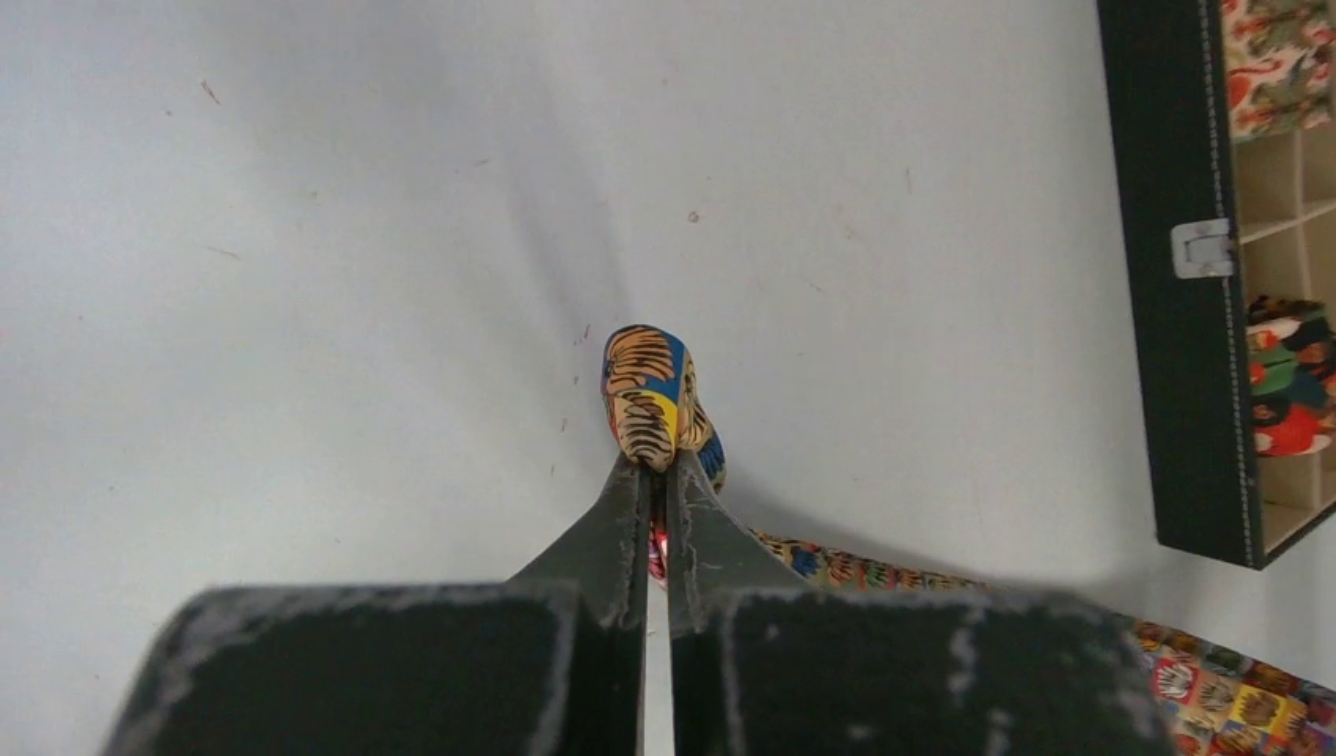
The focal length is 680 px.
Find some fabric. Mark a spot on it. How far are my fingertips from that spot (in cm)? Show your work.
Where the fingertips would meet: pixel (661, 460), depth ≈ 14.9 cm
Fabric: pixel (1292, 350), depth ≈ 31.8 cm
Ahead = object depth − fingertip depth = 31.8 − 14.9 = 16.9 cm
Right of the fingertips ≈ 29.6 cm
Down from the fingertips ≈ -3.2 cm
Total distance = √(ahead² + right² + down²) = √(16.9² + 29.6² + (-3.2)²) = 34.2 cm
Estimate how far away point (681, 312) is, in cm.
24.0
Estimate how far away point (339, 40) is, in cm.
18.7
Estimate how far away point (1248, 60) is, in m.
0.295
